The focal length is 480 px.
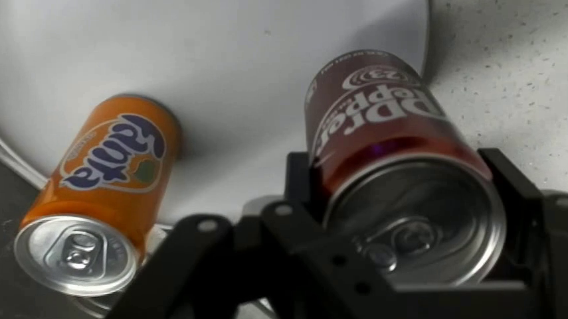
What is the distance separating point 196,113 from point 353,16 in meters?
0.11

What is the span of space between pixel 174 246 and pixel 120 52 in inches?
7.93

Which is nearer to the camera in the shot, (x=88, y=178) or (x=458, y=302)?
(x=458, y=302)

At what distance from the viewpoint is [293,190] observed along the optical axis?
0.14 meters

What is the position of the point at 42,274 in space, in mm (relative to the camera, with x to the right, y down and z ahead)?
(-112, 54, 236)

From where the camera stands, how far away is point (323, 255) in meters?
0.10

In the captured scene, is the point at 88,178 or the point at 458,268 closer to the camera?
the point at 458,268

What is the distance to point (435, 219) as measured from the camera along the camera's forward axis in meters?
0.14

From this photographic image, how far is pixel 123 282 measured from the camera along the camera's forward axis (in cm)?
24.3

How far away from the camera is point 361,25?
27.2 cm

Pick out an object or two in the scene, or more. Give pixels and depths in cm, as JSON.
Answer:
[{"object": "red Dr Pepper can", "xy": [390, 137], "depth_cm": 13.9}]

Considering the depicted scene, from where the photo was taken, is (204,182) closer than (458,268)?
No

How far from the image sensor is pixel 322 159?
152 millimetres

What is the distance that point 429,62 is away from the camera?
0.955 feet

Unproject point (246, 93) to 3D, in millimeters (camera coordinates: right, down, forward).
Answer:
(-23, -41, 297)

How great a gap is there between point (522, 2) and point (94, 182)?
0.25 metres

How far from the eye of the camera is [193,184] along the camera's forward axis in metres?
0.34

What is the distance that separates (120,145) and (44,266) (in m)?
0.07
